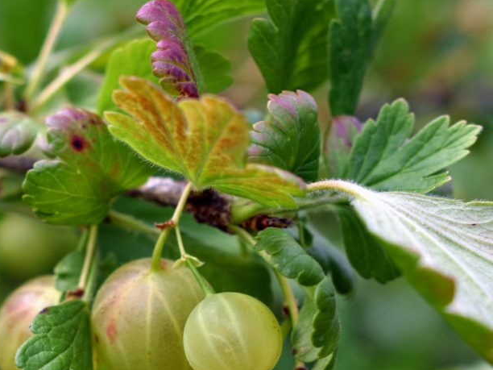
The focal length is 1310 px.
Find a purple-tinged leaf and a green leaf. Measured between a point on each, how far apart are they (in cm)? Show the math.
Purple-tinged leaf: at (80, 170), depth: about 16.1 cm
Green leaf: at (198, 143), depth: about 14.5 cm
Difference in the image plane: about 1.4 cm
Depth difference = 16.1 - 14.5 = 1.6 cm
Straight-line distance = sqrt(difference in the image plane^2 + depth difference^2) = sqrt(1.4^2 + 1.6^2) = 2.1 cm
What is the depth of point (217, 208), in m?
0.165
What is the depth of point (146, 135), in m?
0.149
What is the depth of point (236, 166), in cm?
14.4
